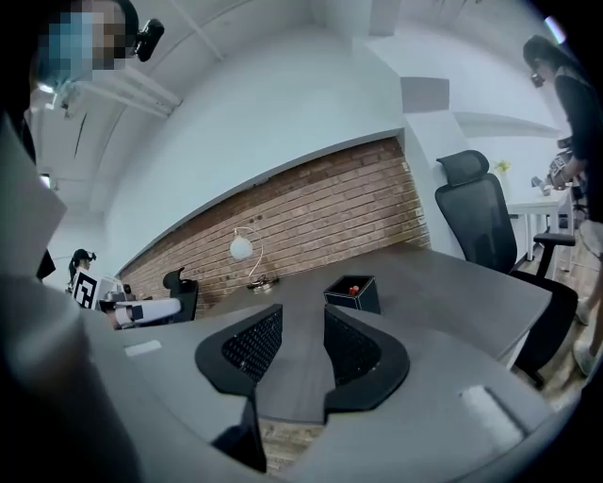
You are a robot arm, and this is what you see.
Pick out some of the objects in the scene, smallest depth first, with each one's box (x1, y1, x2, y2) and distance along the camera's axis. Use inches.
1. black storage box: [324, 275, 381, 314]; 10.2 in
2. white globe table lamp: [230, 226, 278, 291]; 30.3 in
3. black mesh office chair: [163, 267, 199, 323]; 36.4 in

